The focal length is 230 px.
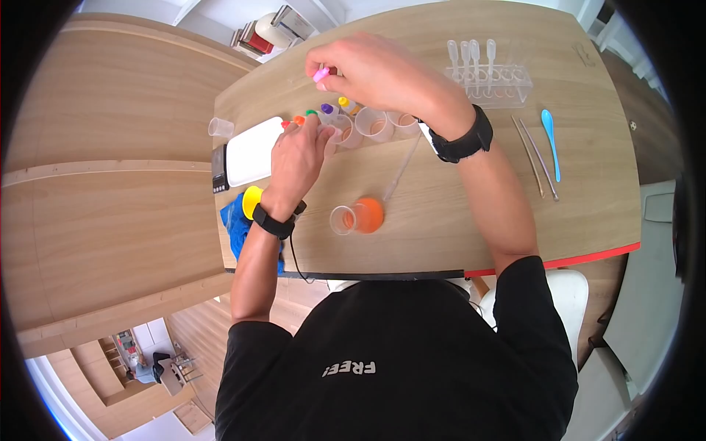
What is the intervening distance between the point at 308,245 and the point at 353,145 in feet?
0.737

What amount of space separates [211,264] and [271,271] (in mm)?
567

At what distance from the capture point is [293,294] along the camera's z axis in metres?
1.455

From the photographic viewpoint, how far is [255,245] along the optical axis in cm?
32.2

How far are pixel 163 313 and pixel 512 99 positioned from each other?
3.816 feet

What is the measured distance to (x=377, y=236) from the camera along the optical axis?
1.353 ft

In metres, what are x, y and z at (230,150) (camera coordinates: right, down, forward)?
(-0.303, -0.202, 0.525)

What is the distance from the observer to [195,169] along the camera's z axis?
0.716m

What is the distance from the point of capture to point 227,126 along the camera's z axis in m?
0.545

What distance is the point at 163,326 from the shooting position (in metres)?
2.396

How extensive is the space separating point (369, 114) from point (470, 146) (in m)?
0.269

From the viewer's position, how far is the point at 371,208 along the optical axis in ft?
1.270

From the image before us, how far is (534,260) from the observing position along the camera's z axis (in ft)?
0.730

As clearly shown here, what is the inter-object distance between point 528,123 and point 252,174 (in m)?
0.590

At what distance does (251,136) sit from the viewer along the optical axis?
49.3 centimetres

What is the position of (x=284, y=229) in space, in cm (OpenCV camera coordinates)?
(-8.8, 0.5, 32.4)

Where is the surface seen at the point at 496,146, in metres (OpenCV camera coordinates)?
(0.152, -0.079, 0.179)

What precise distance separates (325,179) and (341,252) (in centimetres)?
15.0
